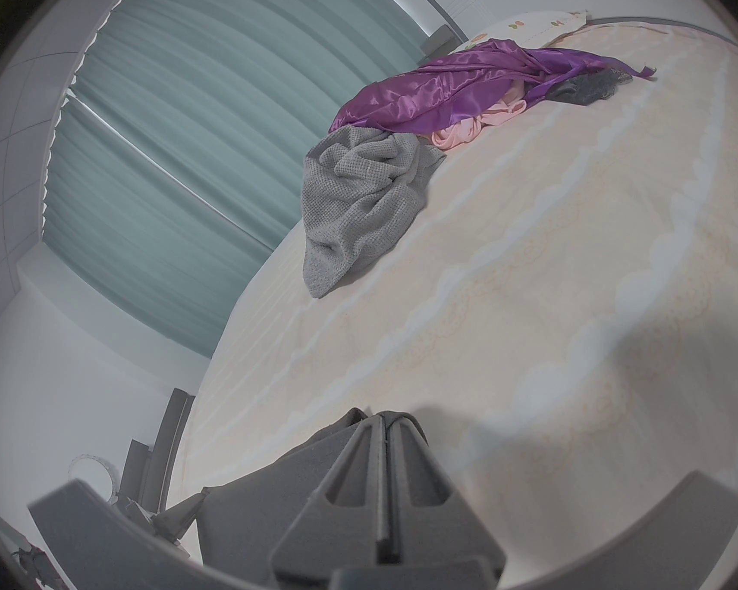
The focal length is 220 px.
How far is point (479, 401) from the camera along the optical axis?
8.3 centimetres

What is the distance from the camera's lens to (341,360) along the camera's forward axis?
0.564 feet

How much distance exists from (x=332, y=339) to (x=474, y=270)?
13.3 centimetres

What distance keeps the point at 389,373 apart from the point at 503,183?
0.163m

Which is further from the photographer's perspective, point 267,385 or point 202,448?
point 202,448

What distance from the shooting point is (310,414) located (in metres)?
0.162

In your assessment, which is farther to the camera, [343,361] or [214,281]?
[214,281]

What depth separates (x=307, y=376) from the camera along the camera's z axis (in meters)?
0.196

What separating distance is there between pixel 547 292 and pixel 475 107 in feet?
0.916

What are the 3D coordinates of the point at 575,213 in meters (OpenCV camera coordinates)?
(0.111, -0.046, 0.089)

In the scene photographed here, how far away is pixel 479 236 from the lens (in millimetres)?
136

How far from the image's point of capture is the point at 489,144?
0.196 m

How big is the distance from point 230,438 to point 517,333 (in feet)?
1.229

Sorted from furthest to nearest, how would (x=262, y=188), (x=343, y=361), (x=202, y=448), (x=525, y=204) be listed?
1. (x=262, y=188)
2. (x=202, y=448)
3. (x=343, y=361)
4. (x=525, y=204)

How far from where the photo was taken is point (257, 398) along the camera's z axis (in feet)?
0.850

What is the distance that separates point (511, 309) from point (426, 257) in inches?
3.23

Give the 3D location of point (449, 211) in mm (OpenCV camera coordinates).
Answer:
(68, -71, 177)

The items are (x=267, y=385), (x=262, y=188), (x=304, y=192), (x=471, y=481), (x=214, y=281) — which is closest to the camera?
(x=471, y=481)

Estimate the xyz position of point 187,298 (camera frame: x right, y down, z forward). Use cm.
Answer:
(-161.5, 1.4, 168.1)

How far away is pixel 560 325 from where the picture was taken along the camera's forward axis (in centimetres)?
7.4

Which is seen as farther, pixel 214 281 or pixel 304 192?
pixel 214 281

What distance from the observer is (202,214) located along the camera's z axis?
4.275 ft

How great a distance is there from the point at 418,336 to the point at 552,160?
16.2 centimetres
